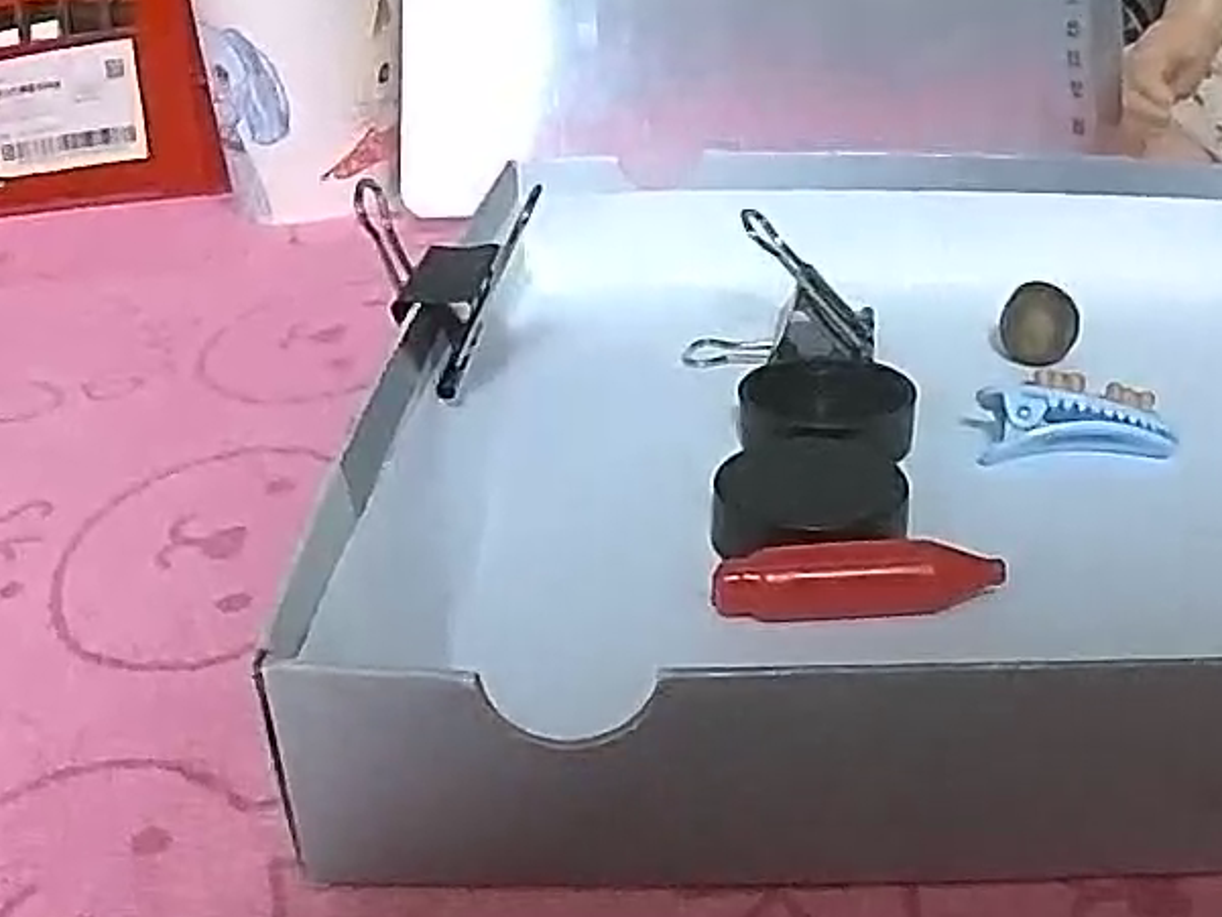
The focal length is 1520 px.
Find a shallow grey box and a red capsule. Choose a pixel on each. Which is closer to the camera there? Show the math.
Shallow grey box: at (1198, 789), depth ≈ 18.3 cm
Red capsule: at (857, 580), depth ≈ 23.8 cm
Compare the depths: 18.3 < 23.8
Closer to the camera: shallow grey box
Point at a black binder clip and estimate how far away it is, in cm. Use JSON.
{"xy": [822, 322], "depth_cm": 32.2}
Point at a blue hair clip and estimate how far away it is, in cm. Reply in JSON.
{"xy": [1076, 428], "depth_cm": 29.3}
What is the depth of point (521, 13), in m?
0.42
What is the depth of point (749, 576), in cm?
23.7
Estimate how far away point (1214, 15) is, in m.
0.45
